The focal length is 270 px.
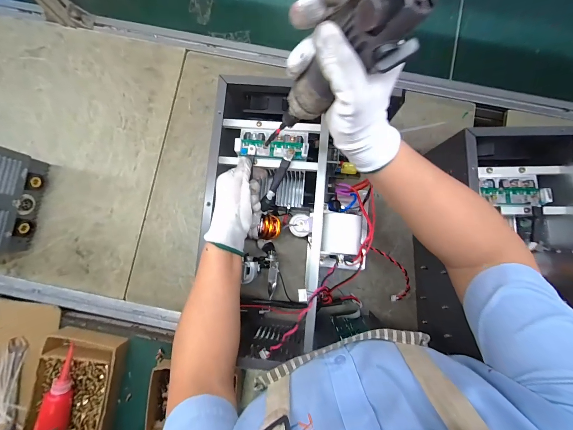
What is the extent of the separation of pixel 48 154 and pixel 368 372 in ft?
2.557

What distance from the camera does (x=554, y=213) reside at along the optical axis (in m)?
0.460

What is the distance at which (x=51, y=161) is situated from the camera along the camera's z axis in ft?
2.015

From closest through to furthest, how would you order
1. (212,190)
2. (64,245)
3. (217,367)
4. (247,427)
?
1. (247,427)
2. (217,367)
3. (212,190)
4. (64,245)

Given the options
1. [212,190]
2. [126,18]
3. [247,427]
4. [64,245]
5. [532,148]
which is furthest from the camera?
[126,18]

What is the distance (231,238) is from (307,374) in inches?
7.41

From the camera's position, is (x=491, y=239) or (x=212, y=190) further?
(x=212, y=190)

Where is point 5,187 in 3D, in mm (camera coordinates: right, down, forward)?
(-539, -53, 513)

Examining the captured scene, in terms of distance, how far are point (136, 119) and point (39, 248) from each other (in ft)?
1.185

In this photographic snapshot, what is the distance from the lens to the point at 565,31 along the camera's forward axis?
2.346ft

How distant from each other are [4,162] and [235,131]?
0.445 m

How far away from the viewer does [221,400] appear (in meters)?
0.291

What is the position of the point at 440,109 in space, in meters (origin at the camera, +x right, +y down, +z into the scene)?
(0.355, -0.244, 0.606)

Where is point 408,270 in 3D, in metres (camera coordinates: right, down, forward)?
(0.271, 0.123, 0.590)

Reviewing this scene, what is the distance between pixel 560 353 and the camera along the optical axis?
0.210m

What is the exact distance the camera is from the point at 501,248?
0.905ft

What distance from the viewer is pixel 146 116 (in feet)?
2.049

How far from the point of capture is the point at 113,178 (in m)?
0.613

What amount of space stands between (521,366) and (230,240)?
1.054 feet

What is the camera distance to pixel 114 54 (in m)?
0.638

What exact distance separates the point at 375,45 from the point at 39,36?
88.4 centimetres

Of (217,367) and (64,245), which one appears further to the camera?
(64,245)

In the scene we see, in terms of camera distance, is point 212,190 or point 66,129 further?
point 66,129
